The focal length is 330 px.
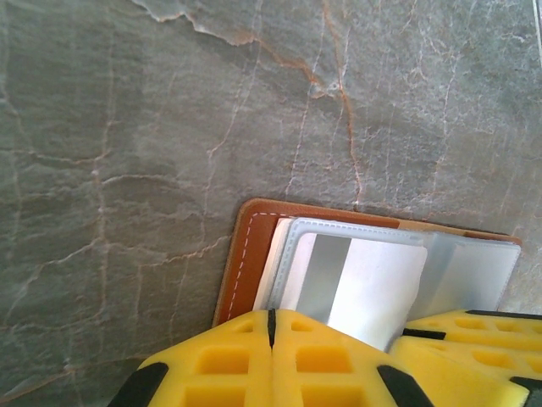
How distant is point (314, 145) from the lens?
8.9 centimetres

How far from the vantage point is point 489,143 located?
0.132 metres

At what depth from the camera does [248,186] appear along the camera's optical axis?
0.273 ft

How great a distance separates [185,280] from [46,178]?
3.8 centimetres

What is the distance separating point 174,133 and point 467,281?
0.131 m

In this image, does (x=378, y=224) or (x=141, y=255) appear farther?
(x=378, y=224)

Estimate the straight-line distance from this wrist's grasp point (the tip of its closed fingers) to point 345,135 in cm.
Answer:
5.8

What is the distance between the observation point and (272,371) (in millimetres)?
61

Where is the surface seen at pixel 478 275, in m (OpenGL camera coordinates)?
(0.091, -0.030, -0.141)

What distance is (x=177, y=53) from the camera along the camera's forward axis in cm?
6.6

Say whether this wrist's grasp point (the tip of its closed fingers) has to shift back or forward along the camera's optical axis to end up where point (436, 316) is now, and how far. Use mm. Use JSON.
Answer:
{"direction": "forward", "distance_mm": 36}

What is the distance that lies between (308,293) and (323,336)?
0.023 metres

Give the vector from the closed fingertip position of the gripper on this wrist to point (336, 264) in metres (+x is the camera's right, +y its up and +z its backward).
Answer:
(0.019, 0.017, -0.005)

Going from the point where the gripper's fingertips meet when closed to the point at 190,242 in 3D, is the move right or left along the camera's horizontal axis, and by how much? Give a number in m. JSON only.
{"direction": "left", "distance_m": 0.020}

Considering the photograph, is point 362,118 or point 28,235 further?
point 362,118

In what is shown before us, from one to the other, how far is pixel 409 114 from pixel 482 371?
77 mm

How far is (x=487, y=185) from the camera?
14.0cm

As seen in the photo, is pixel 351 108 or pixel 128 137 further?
pixel 351 108

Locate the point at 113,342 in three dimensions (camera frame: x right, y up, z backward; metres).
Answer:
(-0.036, -0.032, -0.077)

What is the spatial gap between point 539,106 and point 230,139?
0.145m

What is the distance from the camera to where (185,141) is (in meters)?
0.072

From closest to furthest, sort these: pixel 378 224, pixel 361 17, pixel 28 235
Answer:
pixel 28 235 → pixel 361 17 → pixel 378 224

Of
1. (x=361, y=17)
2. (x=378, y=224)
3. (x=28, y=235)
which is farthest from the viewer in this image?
(x=378, y=224)

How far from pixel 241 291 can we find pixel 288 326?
1.5 cm

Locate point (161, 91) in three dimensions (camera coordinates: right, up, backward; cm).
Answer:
(-2.1, 2.3, -6.7)

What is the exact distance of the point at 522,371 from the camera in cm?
9.1

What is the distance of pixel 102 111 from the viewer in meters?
0.063
